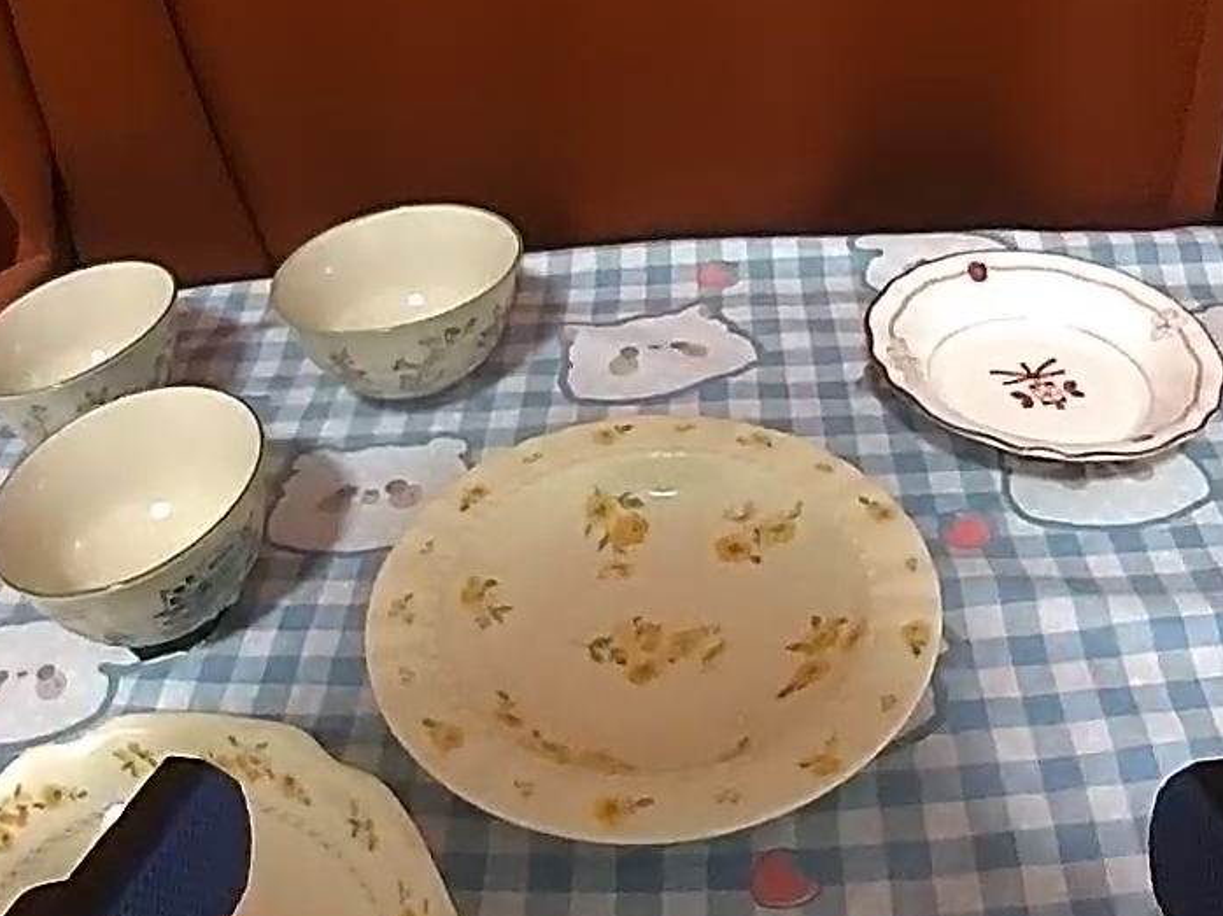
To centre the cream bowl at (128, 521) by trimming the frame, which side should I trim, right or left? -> right
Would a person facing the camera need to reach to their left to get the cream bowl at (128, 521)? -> no
